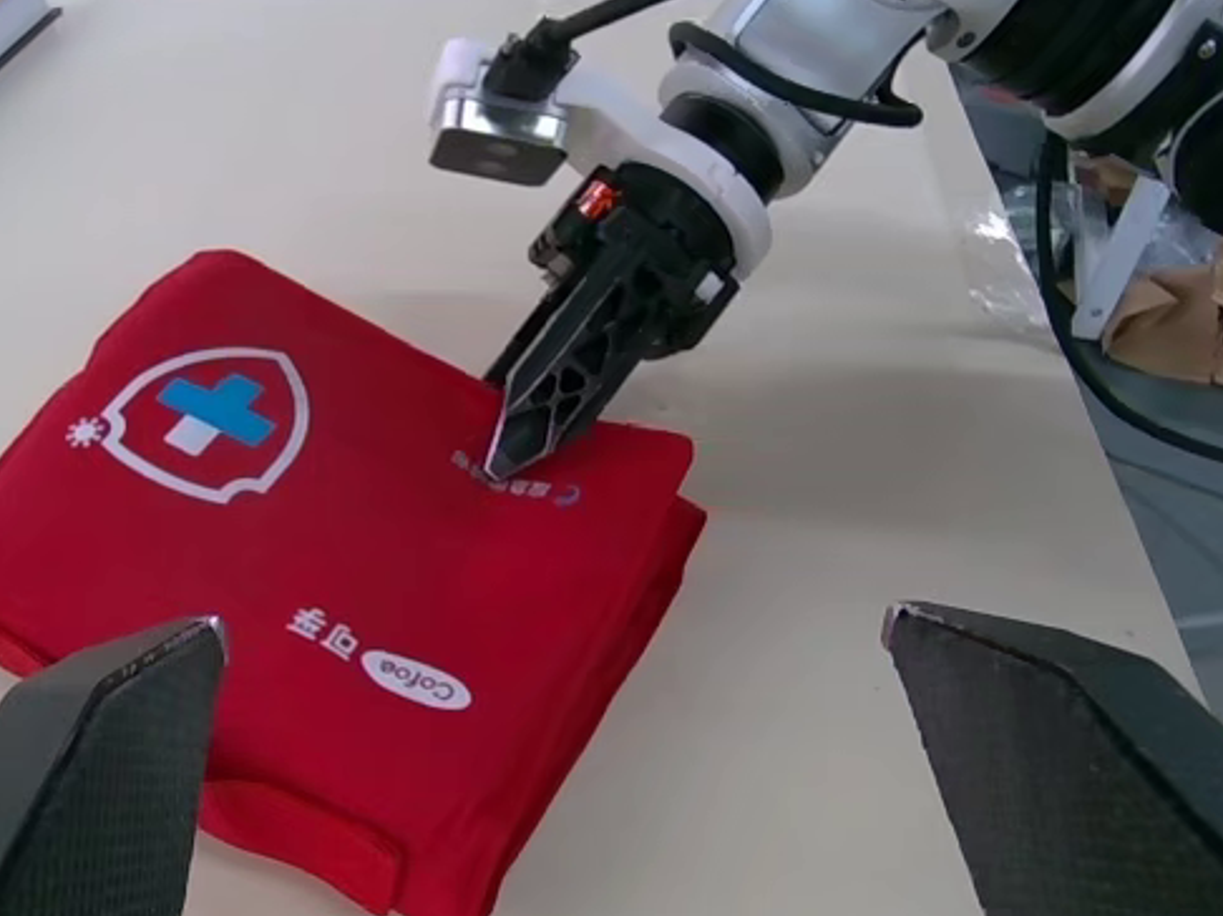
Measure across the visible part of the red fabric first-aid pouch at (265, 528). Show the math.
Real size ≈ 18.2 cm
Edge pixels: (49, 402), (598, 724)
Size in the image = √((598 − 49)² + (724 − 402)²) = 636 px
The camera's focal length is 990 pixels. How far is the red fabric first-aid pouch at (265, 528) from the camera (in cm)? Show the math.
Depth = focal length × real size ÷ size in the image = 990 × 18.2 ÷ 636 = 28.3 cm
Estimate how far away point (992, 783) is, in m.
0.084
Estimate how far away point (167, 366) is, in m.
0.292
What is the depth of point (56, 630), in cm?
25.3
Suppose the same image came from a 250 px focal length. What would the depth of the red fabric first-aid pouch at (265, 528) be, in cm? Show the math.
Depth = focal length × real size ÷ size in the image = 250 × 18.2 ÷ 636 = 7.2 cm
